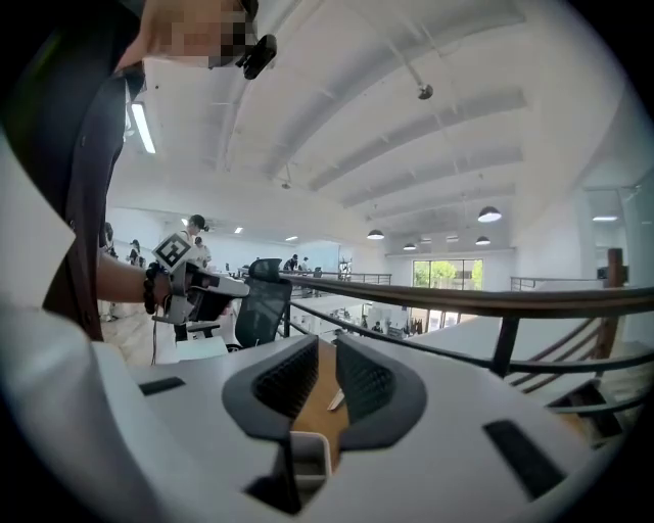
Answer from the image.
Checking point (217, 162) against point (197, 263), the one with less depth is point (197, 263).
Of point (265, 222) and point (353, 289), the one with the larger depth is point (265, 222).
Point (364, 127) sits 2.41 m from the camera.
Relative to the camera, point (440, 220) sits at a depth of 5.25 m.
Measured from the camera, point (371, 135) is 2.62 m away.
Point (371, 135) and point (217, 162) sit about 3.53 m from each other.
